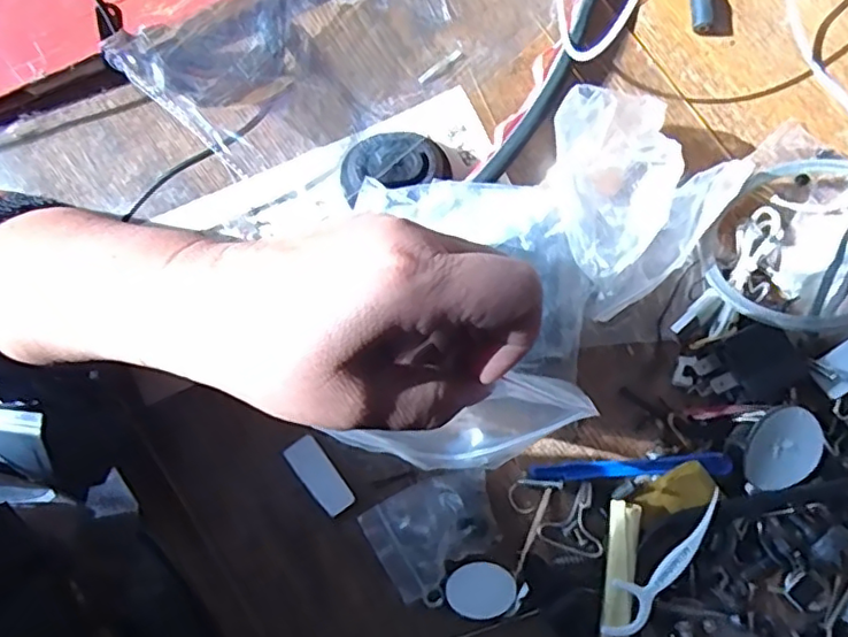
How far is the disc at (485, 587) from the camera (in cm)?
28.0
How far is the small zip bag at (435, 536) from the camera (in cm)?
28.1
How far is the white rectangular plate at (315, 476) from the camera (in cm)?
28.8
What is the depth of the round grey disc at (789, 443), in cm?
27.6
